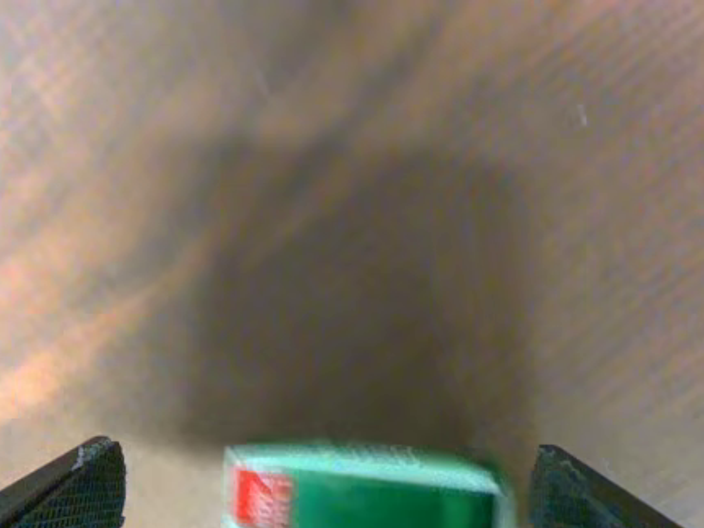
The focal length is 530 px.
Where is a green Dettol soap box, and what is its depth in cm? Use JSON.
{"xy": [378, 507], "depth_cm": 11.3}
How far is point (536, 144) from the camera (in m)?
0.124
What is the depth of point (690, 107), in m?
0.118
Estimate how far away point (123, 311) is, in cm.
14.4
